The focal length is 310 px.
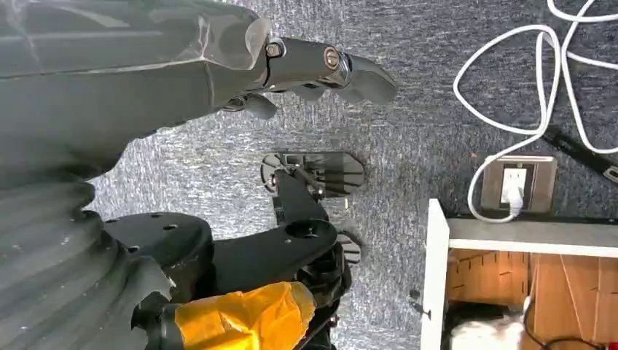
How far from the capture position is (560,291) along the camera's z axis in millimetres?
566

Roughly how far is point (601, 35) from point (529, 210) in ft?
1.01

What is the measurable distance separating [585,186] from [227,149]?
72.2cm

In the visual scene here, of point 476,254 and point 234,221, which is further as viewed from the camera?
point 234,221

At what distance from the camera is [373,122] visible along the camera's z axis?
62.7 cm

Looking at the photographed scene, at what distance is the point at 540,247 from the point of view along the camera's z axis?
1.629 ft

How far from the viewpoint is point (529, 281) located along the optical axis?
1.948ft

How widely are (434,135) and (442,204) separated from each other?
5.62 inches

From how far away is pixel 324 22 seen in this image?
601 mm

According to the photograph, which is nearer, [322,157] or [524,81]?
[524,81]

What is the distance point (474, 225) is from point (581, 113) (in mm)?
260

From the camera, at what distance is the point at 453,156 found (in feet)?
1.98

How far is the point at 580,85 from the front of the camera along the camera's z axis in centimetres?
51.4

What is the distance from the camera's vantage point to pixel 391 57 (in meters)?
0.58

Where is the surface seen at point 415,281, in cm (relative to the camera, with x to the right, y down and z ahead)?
(23.1, 23.9, 70.7)

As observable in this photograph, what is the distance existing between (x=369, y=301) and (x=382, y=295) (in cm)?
3.8

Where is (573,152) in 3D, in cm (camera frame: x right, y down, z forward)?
(45.8, -4.3, 54.3)

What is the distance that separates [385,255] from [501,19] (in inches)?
19.88

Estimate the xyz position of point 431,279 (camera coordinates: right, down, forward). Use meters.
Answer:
(0.241, 0.212, 0.640)

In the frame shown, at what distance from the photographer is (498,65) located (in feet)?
1.77
